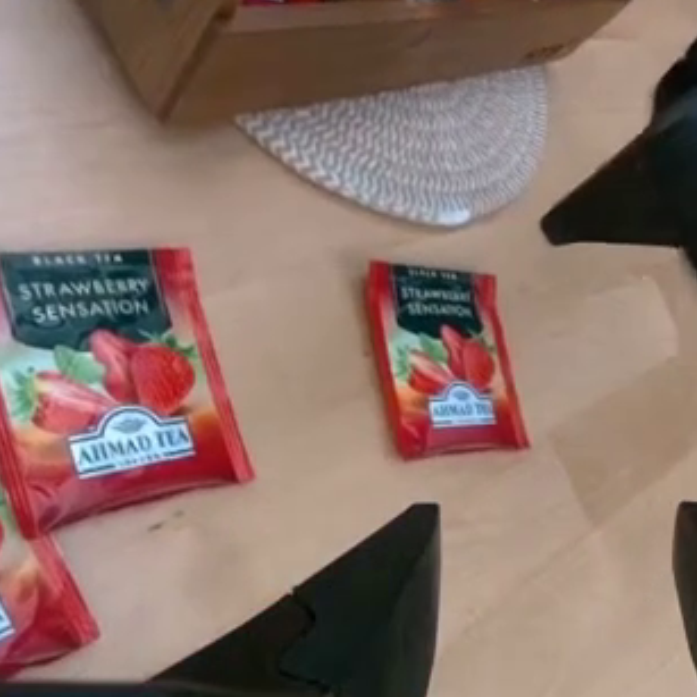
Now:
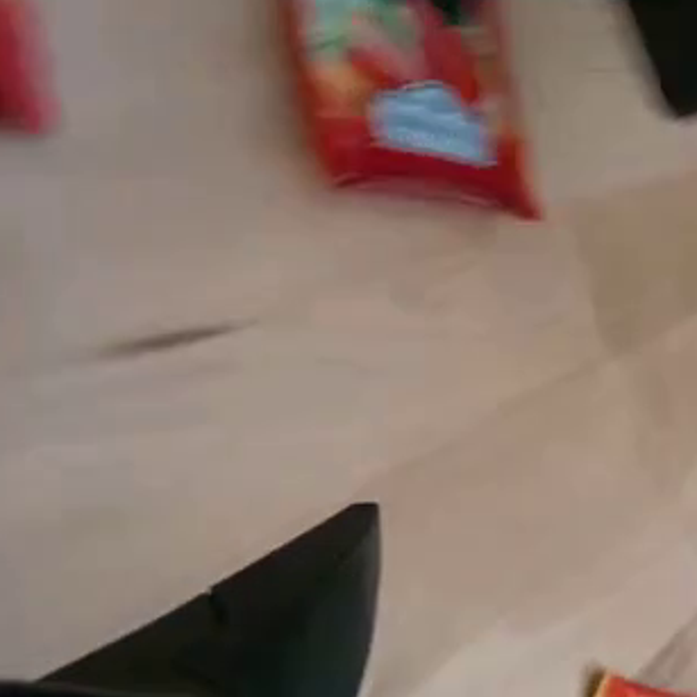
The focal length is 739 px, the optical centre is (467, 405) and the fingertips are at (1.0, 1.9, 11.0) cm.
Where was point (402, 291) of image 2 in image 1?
[449, 518]
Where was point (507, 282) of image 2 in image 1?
[514, 494]
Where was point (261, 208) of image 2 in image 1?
[368, 485]
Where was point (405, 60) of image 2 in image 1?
[442, 372]
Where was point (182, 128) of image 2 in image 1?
[326, 451]
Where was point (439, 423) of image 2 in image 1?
[481, 599]
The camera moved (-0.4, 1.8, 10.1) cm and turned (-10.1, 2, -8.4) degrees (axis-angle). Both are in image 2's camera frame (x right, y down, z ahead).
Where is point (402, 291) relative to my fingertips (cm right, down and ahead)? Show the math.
Same point in image 1: (449, 518)
Lens distortion: small
Corrected for the turn = (449, 518) rotated by (10.1, -2, 8.4) degrees = (417, 382)
Shift in y = 382 - 291 = 91 px
Pixels from centre = 382 - 405 = -23 px
Depth = (focal length × move down - pixels from centre × move ahead) / shift = (739 × 1.8 - (-23) × 10.1) / 91 = (1330.2 - (-232.3)) / 91 = 1562.5 / 91 = 17.2 cm
Right of the camera = (x - centre x) × depth / focal length = (402 - 467) × 17.2 / 739 = -1.5 cm
Down from the camera = (y - centre y) × depth / focal length = (291 - 405) × 17.2 / 739 = -2.7 cm
Offset = (right, down, depth) - fingertips = (-1.5, -2.7, 17.2) - (1.0, 1.9, 11.0) = (-2.5, -4.6, 6.2) cm
Between the fingers? no
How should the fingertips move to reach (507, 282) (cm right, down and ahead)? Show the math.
Same point in image 1: (514, 494)
Lens distortion: small
Corrected for the turn = (514, 494) rotated by (10.1, -2, 8.4) degrees = (484, 368)
Shift in y = 368 - 282 = 86 px
Pixels from centre = 368 - 405 = -37 px
Depth = (focal length × move down - pixels from centre × move ahead) / shift = (739 × 1.8 - (-37) × 10.1) / 86 = (1330.2 - (-373.7)) / 86 = 1703.9 / 86 = 19.8 cm
Right of the camera = (x - centre x) × depth / focal length = (507 - 467) × 19.8 / 739 = 1.1 cm
Down from the camera = (y - centre y) × depth / focal length = (282 - 405) × 19.8 / 739 = -3.3 cm
Offset = (right, down, depth) - fingertips = (1.1, -3.3, 19.8) - (1.0, 1.9, 11.0) = (0.1, -5.2, 8.8) cm
Between the fingers? no
